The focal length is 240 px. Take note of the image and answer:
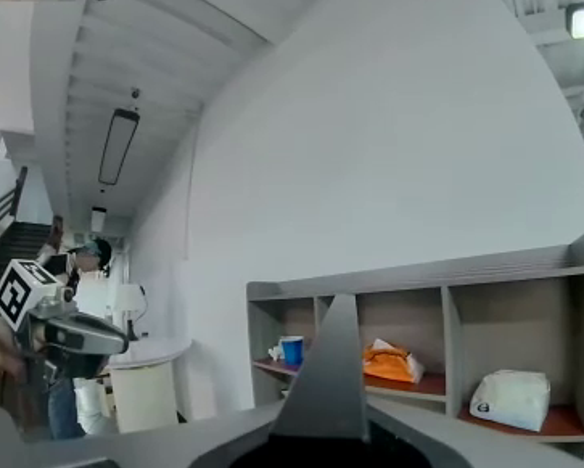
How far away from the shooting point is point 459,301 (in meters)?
0.434

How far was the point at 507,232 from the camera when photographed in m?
0.392

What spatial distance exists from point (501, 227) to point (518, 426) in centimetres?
40.3

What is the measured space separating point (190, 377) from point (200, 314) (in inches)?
19.98

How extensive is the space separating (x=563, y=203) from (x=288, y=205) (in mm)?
833

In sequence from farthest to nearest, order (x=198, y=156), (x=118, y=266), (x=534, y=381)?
(x=118, y=266) > (x=198, y=156) > (x=534, y=381)

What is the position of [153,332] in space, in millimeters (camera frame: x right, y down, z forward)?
(-1490, 958, 2335)

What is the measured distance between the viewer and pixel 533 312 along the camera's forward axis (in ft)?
1.041

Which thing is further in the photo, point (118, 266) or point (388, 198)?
point (118, 266)

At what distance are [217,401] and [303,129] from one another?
1.423 meters

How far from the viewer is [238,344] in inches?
41.41

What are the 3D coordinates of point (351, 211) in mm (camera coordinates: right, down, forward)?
(174, -70, 713)

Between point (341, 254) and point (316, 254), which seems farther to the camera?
point (316, 254)

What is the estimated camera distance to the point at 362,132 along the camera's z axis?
742 millimetres

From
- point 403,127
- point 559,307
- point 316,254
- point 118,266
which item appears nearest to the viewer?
point 559,307

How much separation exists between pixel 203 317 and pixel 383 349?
1179 millimetres

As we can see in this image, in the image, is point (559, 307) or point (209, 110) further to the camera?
point (209, 110)

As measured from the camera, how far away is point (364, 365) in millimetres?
510

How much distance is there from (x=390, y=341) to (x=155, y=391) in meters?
1.076

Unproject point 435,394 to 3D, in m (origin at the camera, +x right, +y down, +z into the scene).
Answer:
(0.255, 0.291, 0.329)

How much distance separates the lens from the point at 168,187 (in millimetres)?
2474

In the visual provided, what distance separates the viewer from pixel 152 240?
2711mm

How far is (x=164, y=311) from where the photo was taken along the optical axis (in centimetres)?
202.7
